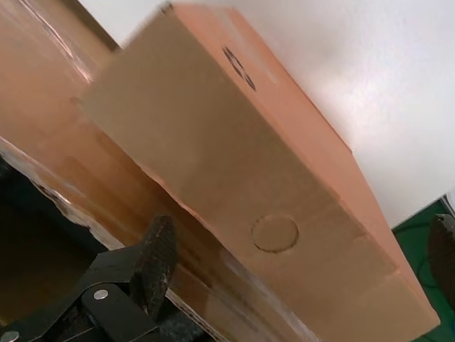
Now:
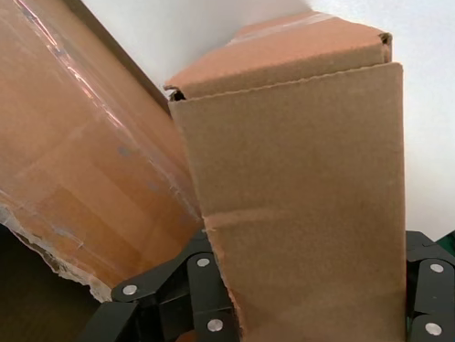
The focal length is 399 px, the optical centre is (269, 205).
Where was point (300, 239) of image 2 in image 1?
[216, 170]
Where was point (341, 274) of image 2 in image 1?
[248, 196]
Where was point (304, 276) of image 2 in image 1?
[223, 198]
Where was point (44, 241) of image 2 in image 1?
[56, 191]
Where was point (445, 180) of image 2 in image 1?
[411, 161]
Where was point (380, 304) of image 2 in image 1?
[279, 220]
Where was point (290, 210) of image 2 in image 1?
[207, 150]
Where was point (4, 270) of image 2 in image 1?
[31, 247]
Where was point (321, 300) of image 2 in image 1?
[237, 216]
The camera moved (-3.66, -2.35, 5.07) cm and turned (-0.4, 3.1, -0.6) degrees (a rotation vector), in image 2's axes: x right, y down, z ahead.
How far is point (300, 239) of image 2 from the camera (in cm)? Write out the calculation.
In image 1: (216, 170)
Lens distortion: small
With the camera's turn undone = (216, 170) rotated by (0.4, -3.1, 0.6) degrees = (194, 166)
Shift in x = 194 - 300 = -106 px
Pixels from centre = 194 - 269 = -75 px
Depth = (focal length * move right - pixels from centre * move ahead) / shift = (399 * (-3.66) - (-75) * 5.07) / (-106) = (-1460.34 - (-380.25)) / (-106) = -1080.09 / (-106) = 10.2 cm
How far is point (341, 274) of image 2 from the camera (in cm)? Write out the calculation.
In image 1: (248, 196)
Lens distortion: small
With the camera's turn undone = (248, 196) rotated by (0.4, -3.1, 0.6) degrees = (226, 193)
Shift in x = 226 - 341 = -115 px
Pixels from centre = 226 - 269 = -43 px
Depth = (focal length * move right - pixels from centre * move ahead) / shift = (399 * (-3.66) - (-43) * 5.07) / (-115) = (-1460.34 - (-218.01)) / (-115) = -1242.33 / (-115) = 10.8 cm
